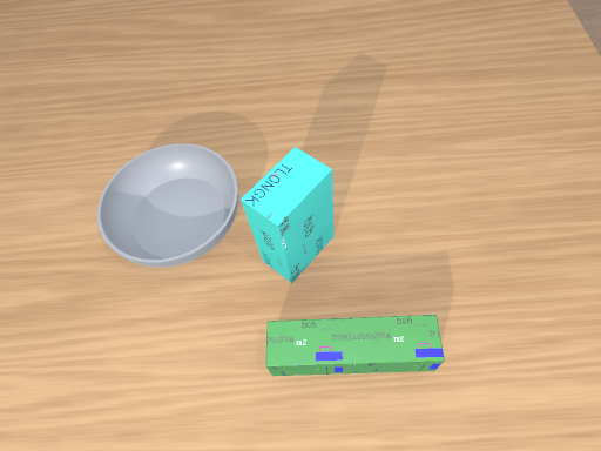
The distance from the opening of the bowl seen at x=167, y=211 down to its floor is 29 mm.
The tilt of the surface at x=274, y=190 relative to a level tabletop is 0°.
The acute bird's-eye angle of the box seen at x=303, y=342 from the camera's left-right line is 1°.
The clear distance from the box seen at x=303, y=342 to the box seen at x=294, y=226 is 41 mm.
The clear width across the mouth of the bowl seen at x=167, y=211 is 115 mm.
